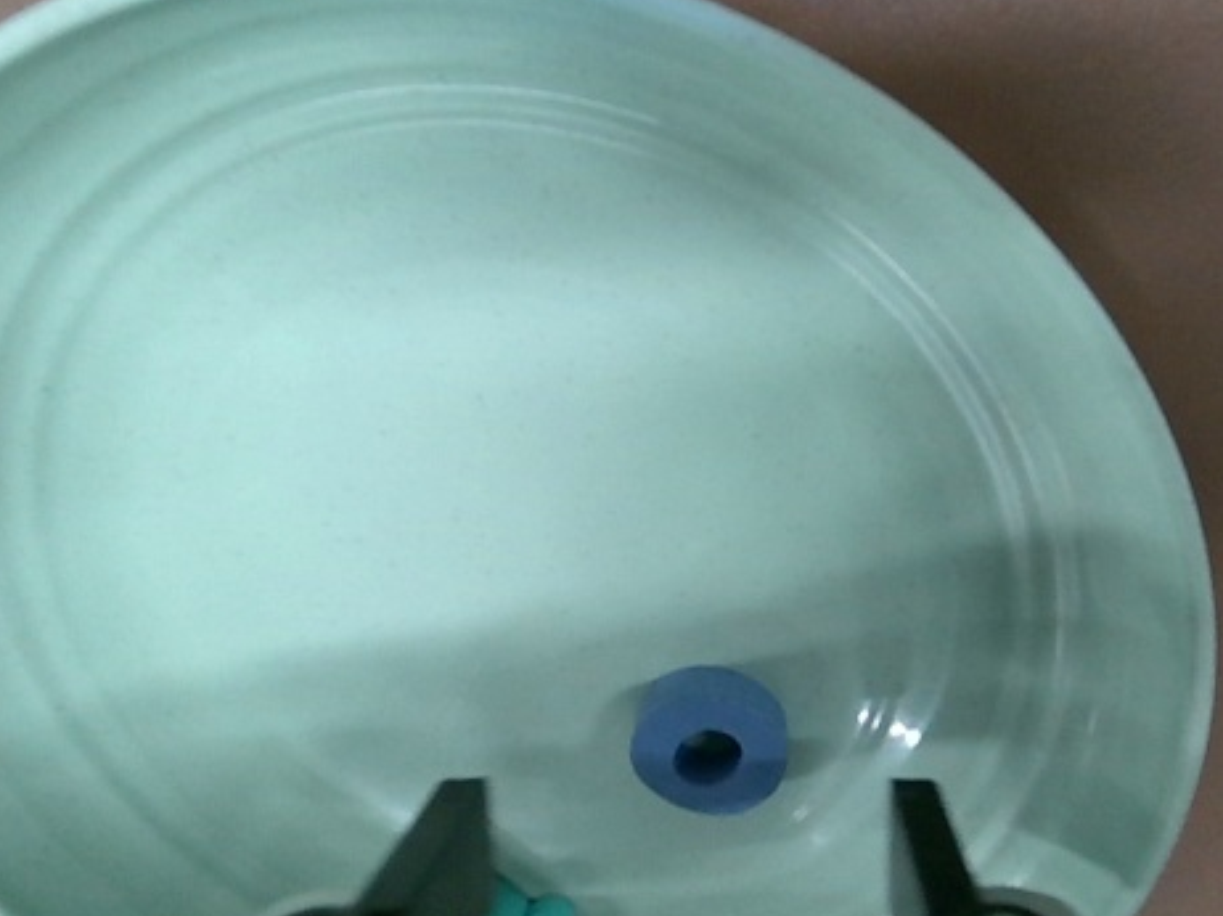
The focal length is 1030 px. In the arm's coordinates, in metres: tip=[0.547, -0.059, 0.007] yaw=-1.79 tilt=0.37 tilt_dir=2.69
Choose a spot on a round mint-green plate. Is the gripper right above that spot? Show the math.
Round mint-green plate: at (435, 340)
Spot straight below the gripper: (688, 820)
Gap right in the image ≈ -0.034 m
Gap up in the image ≈ 0.079 m
Image right, in the arm's axes = (cos(yaw), sin(yaw)) = (cos(-1.79), sin(-1.79)) = (-0.217, -0.976)
Image up, in the arm's axes = (-sin(yaw), cos(yaw)) = (0.976, -0.217)
Move = gap right × image right + gap up × image up = -0.034 × (-0.217, -0.976) + 0.079 × (0.976, -0.217) = (0.084, 0.016) m
Target = tip + move = (0.547, -0.059) + (0.084, 0.016) = (0.631, -0.043) m
Distance to move = √(0.084² + 0.016²) = 0.086 m
Lined up (within 0.02 m)? 0.086 ≥ 0.02, so no
